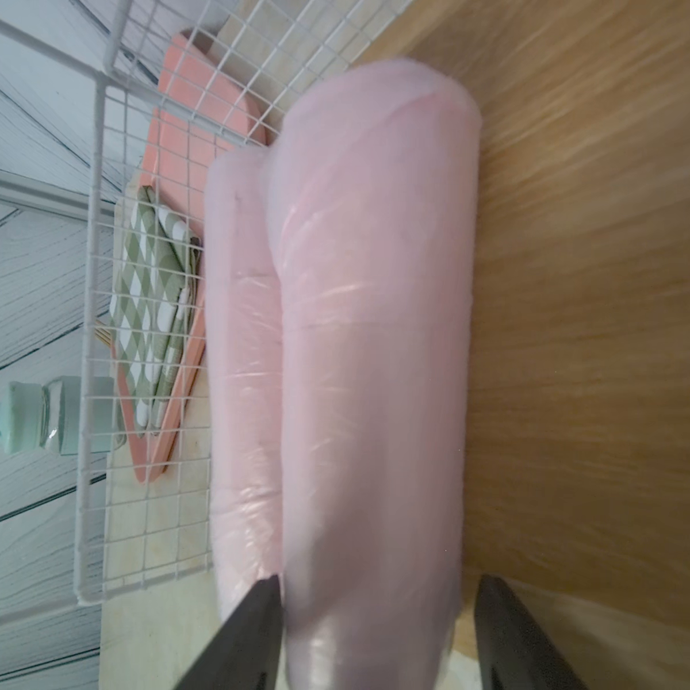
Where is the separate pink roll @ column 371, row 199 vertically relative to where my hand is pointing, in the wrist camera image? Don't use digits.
up: eight centimetres
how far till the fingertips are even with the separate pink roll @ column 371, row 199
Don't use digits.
two centimetres
